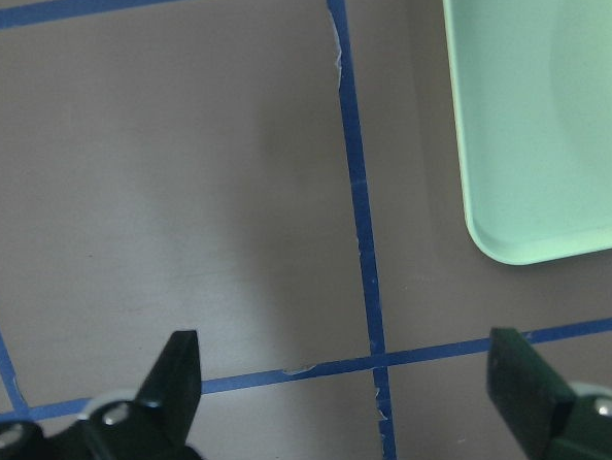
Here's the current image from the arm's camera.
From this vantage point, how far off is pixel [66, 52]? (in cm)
26.3 centimetres

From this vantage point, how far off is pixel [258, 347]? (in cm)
31.5 centimetres

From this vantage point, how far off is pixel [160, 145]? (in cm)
27.8 centimetres

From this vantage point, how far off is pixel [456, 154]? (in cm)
28.5 centimetres

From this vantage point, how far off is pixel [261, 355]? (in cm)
31.7 centimetres

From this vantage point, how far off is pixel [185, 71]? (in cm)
26.8 centimetres

